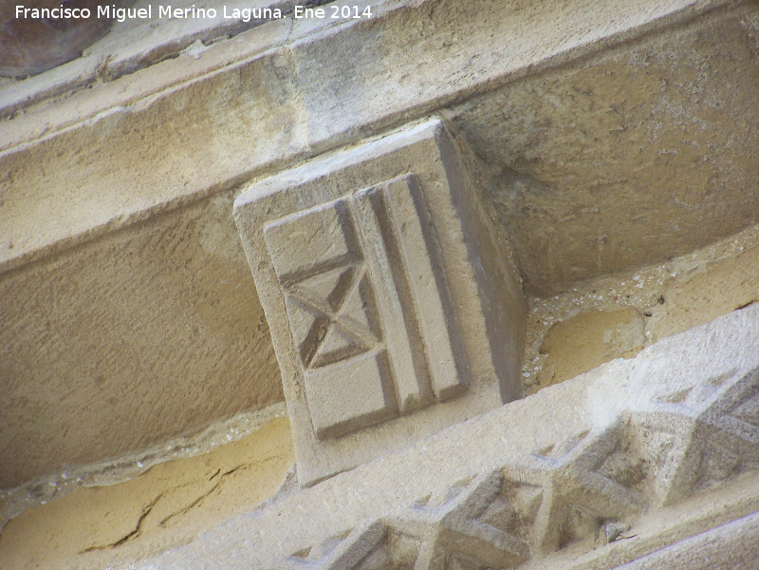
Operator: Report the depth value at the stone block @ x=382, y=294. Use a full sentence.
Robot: The estimated depth of the stone block @ x=382, y=294 from the camera is 1.058 meters.
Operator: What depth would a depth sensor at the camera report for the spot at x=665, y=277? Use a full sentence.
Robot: The spot at x=665, y=277 appears at a camera distance of 1.128 meters.
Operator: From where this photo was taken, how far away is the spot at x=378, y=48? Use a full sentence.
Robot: The depth of the spot at x=378, y=48 is 1.162 meters.
